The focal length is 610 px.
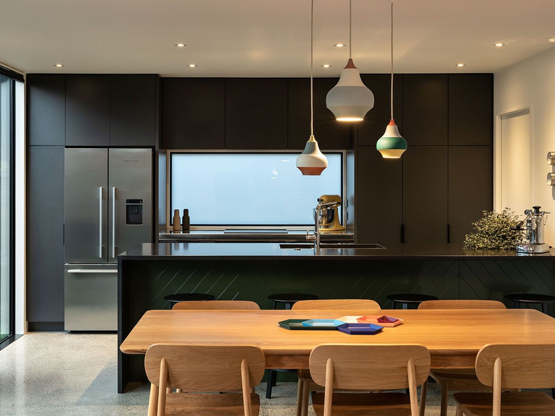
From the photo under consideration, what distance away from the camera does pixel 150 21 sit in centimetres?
404

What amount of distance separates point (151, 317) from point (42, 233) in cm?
340

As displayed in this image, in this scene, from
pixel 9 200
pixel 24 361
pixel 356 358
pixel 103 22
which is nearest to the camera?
pixel 356 358

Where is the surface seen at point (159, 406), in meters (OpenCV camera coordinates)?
(-0.47, 0.80, 2.45)

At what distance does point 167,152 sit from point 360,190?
84.3 inches

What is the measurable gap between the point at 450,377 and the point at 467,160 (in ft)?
10.5

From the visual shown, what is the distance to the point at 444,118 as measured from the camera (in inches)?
233

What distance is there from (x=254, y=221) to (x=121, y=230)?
1.52m

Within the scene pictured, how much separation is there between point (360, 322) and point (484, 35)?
2.58 metres

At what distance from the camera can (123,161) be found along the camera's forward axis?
5956 mm

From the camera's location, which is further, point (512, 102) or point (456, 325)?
point (512, 102)

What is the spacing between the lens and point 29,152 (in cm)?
601

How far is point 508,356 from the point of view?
7.83 ft

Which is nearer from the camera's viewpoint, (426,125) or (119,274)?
(119,274)

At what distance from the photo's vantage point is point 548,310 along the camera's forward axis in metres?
4.30

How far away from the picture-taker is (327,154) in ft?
21.9

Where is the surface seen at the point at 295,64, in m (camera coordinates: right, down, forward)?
(0.17, -1.30, 5.50)

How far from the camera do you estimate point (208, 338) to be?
8.58 ft

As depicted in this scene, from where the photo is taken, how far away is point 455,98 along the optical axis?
5.91 meters

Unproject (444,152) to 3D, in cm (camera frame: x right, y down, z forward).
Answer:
(164, -55, 592)

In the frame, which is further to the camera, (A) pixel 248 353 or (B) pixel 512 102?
(B) pixel 512 102

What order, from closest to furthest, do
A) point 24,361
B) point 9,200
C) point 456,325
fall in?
point 456,325, point 24,361, point 9,200

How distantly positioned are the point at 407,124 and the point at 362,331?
360 cm
